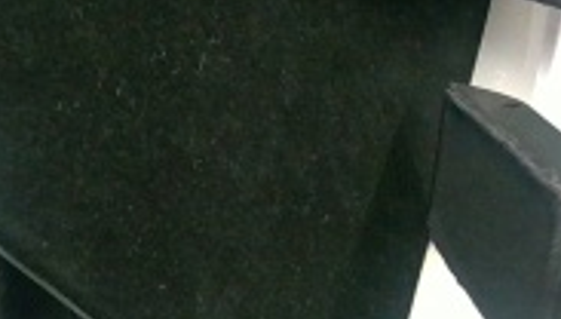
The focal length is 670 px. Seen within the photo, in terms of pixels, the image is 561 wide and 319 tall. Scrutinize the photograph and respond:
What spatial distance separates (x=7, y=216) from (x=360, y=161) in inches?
2.10

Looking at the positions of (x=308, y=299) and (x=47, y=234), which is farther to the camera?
(x=308, y=299)

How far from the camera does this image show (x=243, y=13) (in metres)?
0.09

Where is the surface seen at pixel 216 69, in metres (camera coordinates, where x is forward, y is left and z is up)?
(0.084, 0.008, 0.011)

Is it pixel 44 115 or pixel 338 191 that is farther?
pixel 338 191

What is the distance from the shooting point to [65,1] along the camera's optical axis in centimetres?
7.2

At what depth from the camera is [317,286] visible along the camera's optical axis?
0.312 ft

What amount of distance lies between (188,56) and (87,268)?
28mm

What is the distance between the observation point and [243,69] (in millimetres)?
87

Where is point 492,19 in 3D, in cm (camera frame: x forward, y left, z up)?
(17.6, -5.4, 3.6)

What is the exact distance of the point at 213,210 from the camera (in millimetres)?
82

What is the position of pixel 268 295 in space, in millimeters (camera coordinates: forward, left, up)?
(89, 2, -18)

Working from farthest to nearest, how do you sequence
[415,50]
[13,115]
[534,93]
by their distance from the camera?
[534,93] > [415,50] > [13,115]

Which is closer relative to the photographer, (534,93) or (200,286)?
(200,286)

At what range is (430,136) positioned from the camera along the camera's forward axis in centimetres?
11.9

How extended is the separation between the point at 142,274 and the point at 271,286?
0.02 m

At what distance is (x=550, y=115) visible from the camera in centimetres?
16.4

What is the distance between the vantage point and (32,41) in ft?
0.23

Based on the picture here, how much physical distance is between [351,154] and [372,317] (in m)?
0.03

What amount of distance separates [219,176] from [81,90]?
0.02 meters

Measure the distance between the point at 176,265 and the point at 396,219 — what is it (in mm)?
43

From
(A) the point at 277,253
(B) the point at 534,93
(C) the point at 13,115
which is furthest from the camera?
(B) the point at 534,93

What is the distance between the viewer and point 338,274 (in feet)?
0.32
